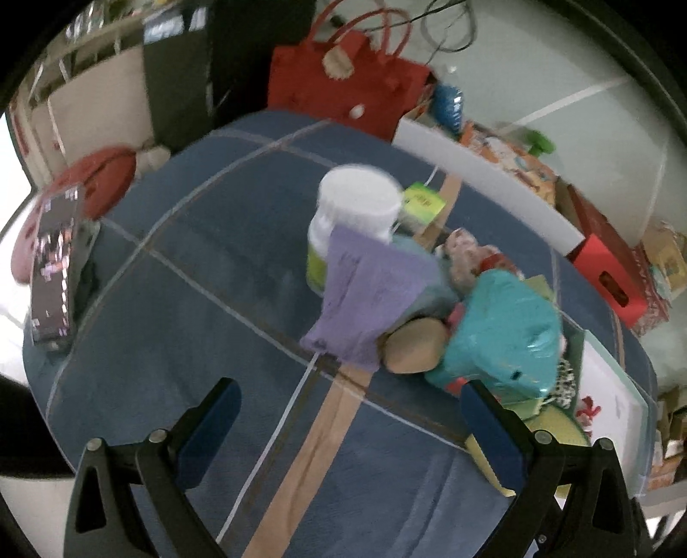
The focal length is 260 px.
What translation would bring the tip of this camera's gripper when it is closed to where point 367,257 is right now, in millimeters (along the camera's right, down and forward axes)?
(11, -60, 15)

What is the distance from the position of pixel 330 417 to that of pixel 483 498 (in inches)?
6.10

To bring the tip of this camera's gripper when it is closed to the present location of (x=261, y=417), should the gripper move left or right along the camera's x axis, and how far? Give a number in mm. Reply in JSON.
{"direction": "left", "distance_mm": 60}

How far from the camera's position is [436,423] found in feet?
0.607

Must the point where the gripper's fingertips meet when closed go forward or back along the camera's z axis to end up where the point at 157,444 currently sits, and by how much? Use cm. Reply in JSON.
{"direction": "back", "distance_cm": 7.5}

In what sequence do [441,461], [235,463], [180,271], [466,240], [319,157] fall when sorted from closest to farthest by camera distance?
[235,463] < [441,461] < [180,271] < [466,240] < [319,157]

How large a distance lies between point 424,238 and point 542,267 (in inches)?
8.05

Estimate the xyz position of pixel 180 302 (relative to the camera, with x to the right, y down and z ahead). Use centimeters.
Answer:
(-13.9, 0.0, 18.8)

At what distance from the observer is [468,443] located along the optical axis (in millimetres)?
177

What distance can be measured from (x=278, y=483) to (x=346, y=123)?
538 millimetres

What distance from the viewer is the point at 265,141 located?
310mm

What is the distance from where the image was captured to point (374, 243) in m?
0.146

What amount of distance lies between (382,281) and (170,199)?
0.257m

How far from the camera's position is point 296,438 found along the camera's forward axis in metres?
0.163

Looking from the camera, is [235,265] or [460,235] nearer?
[235,265]

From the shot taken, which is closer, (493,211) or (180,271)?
(180,271)

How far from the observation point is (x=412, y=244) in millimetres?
200

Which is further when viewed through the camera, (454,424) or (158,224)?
(158,224)

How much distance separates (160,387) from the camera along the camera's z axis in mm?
154

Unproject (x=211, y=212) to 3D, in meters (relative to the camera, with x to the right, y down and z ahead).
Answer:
(-0.140, -0.093, 0.234)

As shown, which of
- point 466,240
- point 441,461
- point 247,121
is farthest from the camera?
point 247,121

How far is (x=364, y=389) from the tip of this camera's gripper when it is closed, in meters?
0.067

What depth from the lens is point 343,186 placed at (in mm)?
146

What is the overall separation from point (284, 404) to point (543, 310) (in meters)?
0.196

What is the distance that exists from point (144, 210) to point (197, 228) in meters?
0.088

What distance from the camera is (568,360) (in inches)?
9.07

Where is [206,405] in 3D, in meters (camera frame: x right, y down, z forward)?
(-0.050, 0.037, 0.079)
